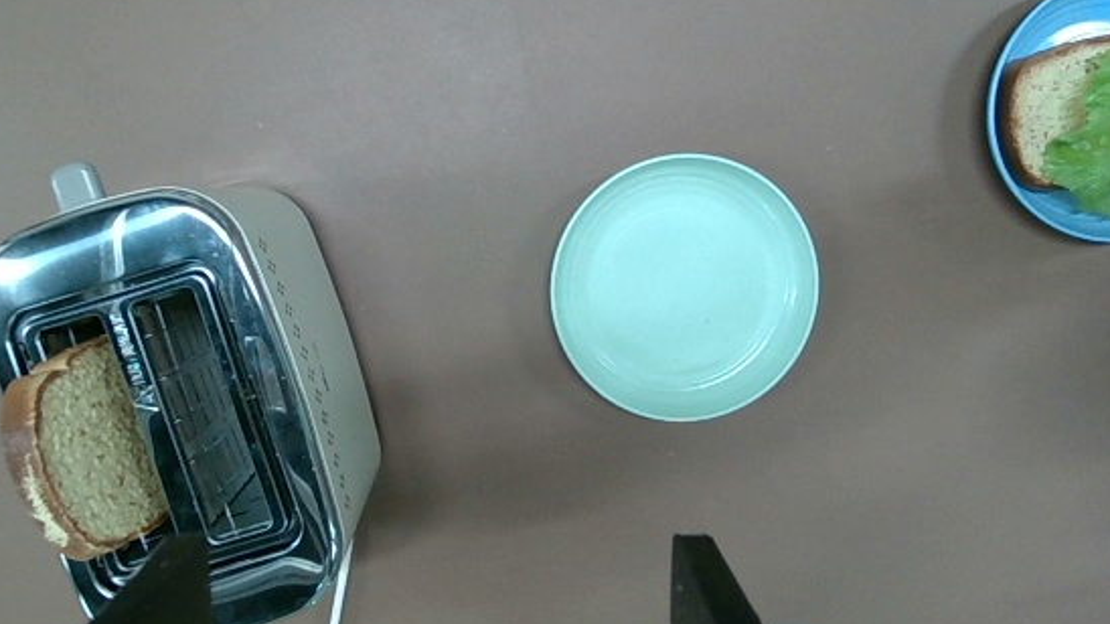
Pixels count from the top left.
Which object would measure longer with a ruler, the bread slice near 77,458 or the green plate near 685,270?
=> The green plate
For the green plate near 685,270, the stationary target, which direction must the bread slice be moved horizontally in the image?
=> Right
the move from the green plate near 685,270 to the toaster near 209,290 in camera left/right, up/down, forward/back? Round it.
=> 29 centimeters to the left / 1 centimeter down / 18 centimeters back
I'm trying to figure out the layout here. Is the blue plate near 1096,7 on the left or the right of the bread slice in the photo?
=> Right
